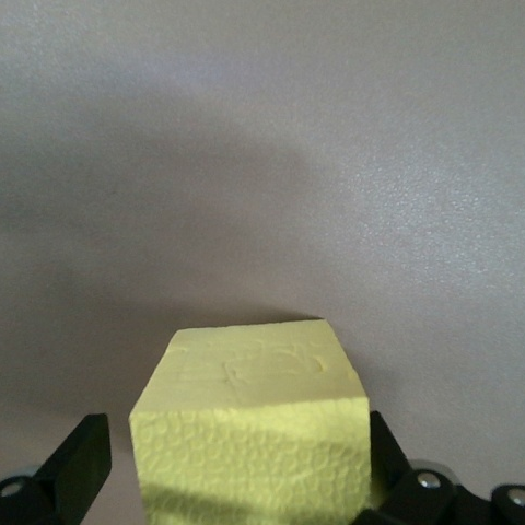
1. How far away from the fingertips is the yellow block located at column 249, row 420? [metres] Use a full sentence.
The separation between the fingertips and the yellow block located at column 249, row 420 measures 0.066 metres.
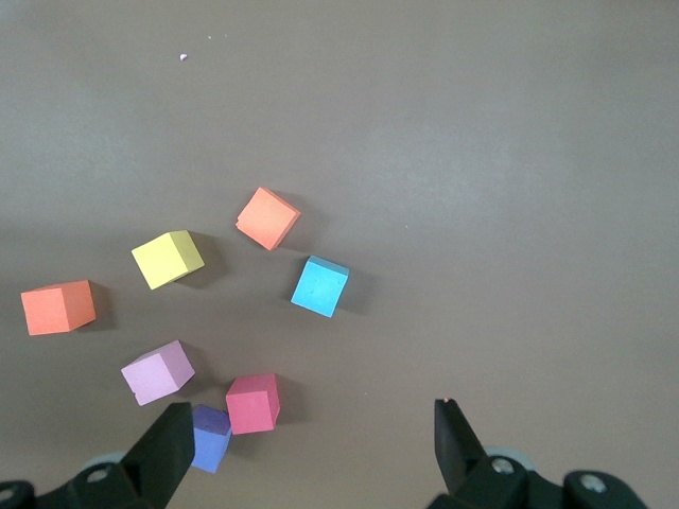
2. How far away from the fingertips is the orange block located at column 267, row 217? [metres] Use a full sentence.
The separation between the fingertips and the orange block located at column 267, row 217 measures 0.395 metres.
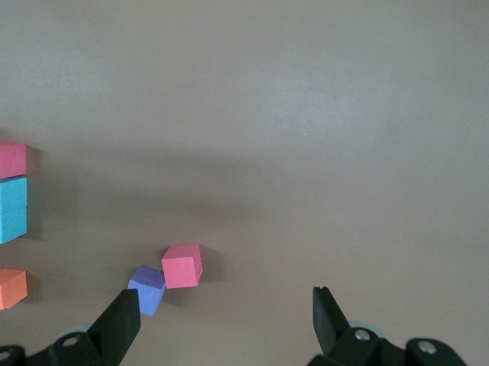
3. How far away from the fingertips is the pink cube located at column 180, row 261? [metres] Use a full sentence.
The separation between the fingertips and the pink cube located at column 180, row 261 measures 0.392 metres.
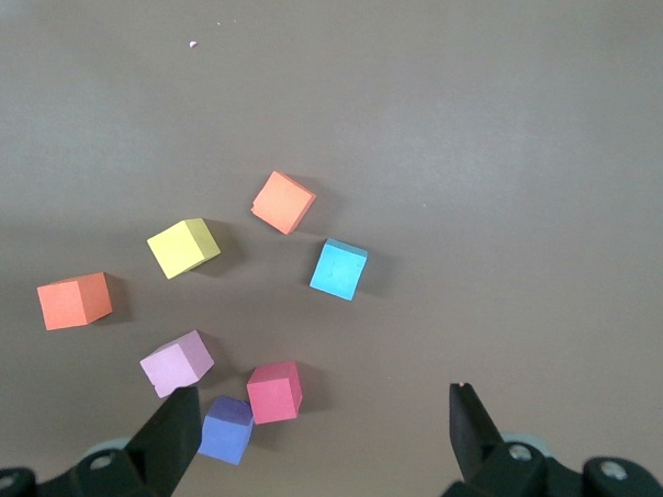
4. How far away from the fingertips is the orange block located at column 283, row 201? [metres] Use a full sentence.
The separation between the fingertips and the orange block located at column 283, row 201 measures 0.409 metres.
